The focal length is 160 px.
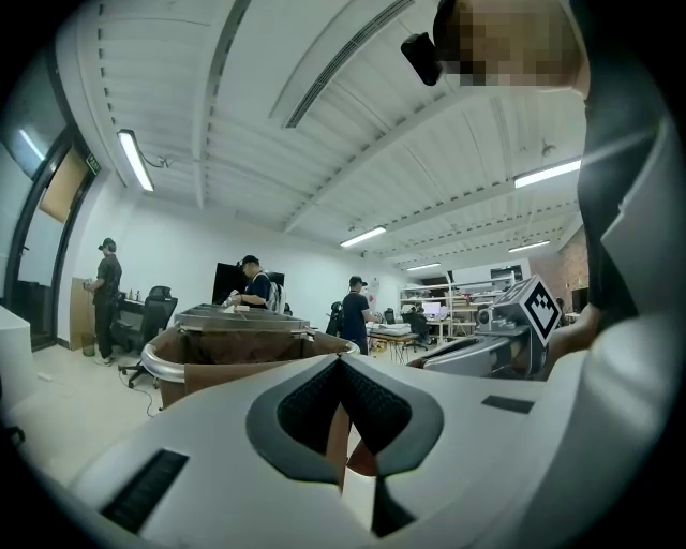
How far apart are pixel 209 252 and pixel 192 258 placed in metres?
0.34

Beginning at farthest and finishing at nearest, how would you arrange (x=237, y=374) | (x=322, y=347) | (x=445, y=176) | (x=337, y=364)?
(x=445, y=176)
(x=322, y=347)
(x=237, y=374)
(x=337, y=364)

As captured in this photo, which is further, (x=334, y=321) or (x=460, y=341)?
(x=334, y=321)

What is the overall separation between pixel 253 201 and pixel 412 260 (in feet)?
15.07

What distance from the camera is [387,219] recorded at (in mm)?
3299

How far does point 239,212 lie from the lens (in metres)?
2.96

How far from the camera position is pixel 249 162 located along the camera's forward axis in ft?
5.88

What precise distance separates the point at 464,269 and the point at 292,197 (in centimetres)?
528.3

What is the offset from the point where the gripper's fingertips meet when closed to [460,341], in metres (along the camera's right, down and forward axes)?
(0.156, 0.040, 0.075)

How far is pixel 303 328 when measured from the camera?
57.1 cm

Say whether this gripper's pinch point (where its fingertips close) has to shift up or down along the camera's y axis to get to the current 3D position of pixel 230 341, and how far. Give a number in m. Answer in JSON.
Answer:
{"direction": "down", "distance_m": 0.145}

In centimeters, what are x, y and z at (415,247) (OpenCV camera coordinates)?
(207.7, -77.5, 432.5)

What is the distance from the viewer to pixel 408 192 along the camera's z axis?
7.926 feet

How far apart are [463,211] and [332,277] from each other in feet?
10.93

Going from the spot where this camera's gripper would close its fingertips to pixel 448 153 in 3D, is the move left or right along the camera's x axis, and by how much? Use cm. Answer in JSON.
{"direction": "right", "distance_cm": 135.7}

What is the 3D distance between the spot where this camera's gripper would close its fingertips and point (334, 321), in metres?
2.81

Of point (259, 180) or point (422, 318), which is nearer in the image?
point (259, 180)

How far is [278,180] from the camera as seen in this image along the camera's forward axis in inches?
87.80

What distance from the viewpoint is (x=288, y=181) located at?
2277 mm

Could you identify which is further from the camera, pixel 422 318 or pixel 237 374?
pixel 422 318

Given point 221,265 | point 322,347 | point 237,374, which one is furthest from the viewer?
point 221,265

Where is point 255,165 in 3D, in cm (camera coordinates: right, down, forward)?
(-121.6, -153.4, 186.6)

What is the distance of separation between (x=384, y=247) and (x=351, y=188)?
102.48 inches

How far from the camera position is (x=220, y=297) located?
2.20 meters

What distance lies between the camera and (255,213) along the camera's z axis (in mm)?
3124

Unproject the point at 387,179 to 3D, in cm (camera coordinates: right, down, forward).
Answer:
(68.3, -143.2, 218.8)

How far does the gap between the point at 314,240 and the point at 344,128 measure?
2821mm
